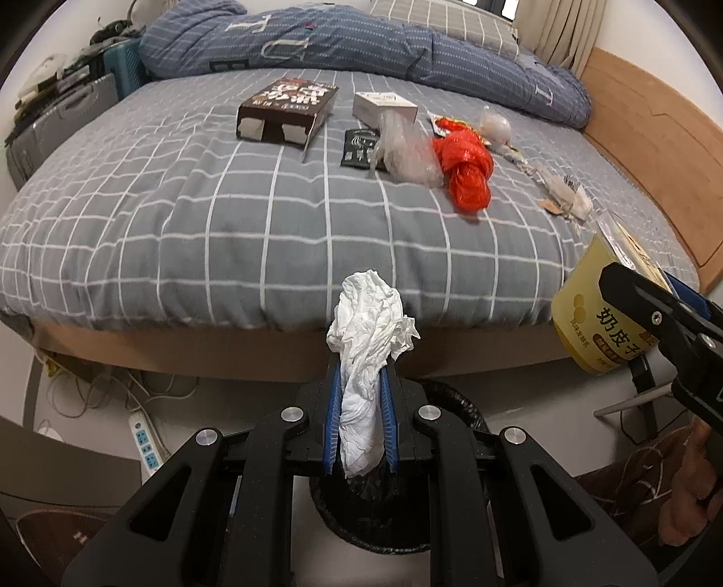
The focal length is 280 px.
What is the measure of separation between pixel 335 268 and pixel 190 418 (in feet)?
2.024

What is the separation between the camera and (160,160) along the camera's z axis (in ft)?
0.799

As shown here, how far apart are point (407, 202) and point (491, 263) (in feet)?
0.299

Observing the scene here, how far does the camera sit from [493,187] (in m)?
0.273

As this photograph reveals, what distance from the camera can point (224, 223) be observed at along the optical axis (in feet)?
0.632

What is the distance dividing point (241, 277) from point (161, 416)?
623mm

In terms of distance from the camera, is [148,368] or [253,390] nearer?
[148,368]

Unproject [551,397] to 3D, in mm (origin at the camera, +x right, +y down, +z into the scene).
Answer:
(611, 321, 685)

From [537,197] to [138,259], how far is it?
0.450 m

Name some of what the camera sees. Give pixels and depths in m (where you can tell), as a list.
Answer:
- blue duvet (361, 45)
- crumpled white tissue (368, 342): 0.107 m
- grey checked sheet (202, 225): 0.190 m
- black-lined trash bin (448, 402)
- power strip (144, 442): 0.456 m
- cup (586, 326): 0.120 m

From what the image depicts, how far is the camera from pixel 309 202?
21.4 cm

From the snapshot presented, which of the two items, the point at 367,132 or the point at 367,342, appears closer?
the point at 367,342

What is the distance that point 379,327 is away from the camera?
0.359 ft

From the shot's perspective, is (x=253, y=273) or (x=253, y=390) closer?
(x=253, y=273)

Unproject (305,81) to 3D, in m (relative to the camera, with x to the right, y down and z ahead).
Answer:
(-0.079, -0.316, 0.313)

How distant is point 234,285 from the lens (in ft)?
0.637

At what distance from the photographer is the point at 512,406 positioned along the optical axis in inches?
26.19

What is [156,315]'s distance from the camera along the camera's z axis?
0.194m
